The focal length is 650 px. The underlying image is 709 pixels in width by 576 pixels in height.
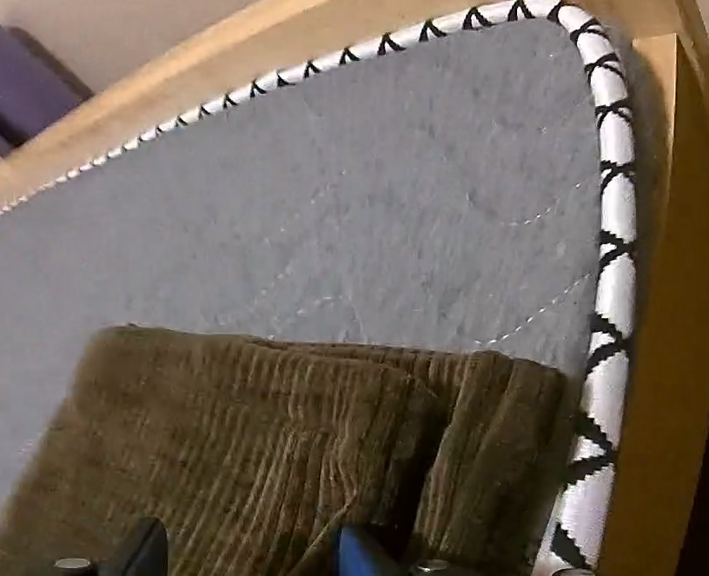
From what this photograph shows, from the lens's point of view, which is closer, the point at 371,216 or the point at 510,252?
the point at 510,252

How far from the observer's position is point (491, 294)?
0.674 feet

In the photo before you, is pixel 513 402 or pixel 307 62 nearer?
pixel 513 402

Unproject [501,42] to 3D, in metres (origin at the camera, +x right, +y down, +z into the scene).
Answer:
(0.073, -0.120, 0.298)

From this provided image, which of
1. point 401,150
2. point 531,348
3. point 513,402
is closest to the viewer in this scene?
point 513,402

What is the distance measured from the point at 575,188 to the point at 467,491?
11.6 centimetres

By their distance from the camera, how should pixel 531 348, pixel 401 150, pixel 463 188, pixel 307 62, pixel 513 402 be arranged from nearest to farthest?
1. pixel 513 402
2. pixel 531 348
3. pixel 463 188
4. pixel 401 150
5. pixel 307 62

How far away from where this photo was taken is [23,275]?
55.5 cm

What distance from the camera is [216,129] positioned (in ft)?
1.485

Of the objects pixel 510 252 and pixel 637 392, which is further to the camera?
pixel 510 252

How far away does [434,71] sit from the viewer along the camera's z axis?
0.321m

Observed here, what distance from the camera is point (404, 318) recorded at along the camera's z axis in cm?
22.0

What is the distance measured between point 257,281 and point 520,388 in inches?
6.33

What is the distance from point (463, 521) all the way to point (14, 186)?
802 millimetres

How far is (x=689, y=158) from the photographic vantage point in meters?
0.267

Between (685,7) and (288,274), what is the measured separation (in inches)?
9.84

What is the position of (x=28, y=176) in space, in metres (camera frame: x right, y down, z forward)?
(-0.393, -0.149, 0.728)

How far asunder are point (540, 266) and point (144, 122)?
45.5cm

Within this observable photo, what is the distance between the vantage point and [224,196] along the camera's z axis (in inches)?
14.70

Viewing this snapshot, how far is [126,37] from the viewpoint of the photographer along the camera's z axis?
105.1 cm

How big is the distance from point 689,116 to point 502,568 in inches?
9.39

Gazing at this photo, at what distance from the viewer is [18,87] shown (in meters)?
1.081

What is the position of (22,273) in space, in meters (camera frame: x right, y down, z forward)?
(-0.309, -0.022, 0.560)
